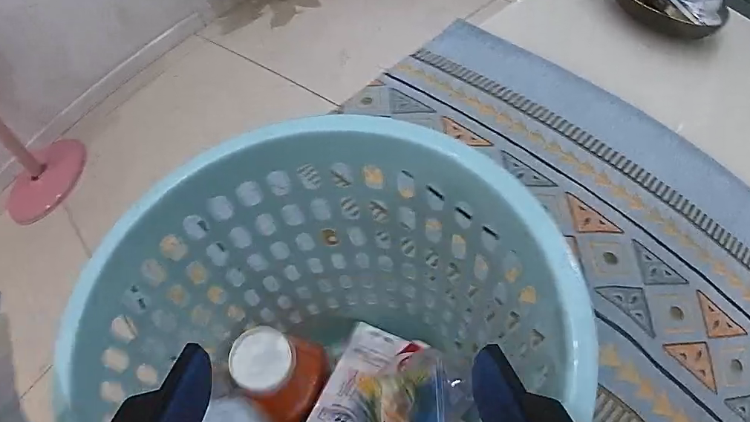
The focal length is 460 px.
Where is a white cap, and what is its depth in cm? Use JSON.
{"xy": [262, 360], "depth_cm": 33.0}
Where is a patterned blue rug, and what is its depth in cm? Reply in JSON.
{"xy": [699, 276], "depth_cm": 40.6}
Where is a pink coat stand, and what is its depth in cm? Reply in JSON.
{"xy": [51, 169], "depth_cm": 135.9}
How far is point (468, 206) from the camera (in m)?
0.24
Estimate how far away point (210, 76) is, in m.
1.46
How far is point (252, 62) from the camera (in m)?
1.45
